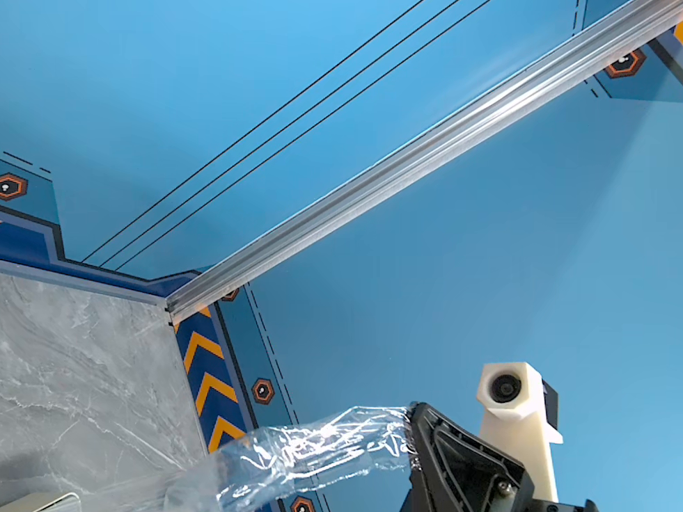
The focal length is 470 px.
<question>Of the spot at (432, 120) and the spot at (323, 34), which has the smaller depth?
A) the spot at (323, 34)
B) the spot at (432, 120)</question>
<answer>A</answer>
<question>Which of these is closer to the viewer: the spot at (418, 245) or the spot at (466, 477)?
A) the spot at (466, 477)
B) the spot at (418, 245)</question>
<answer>A</answer>
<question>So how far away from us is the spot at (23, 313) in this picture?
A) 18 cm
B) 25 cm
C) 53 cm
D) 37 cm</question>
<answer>C</answer>
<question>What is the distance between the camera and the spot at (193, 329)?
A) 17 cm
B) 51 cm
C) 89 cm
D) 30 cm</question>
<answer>C</answer>
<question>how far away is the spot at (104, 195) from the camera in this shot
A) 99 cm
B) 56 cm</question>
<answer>B</answer>
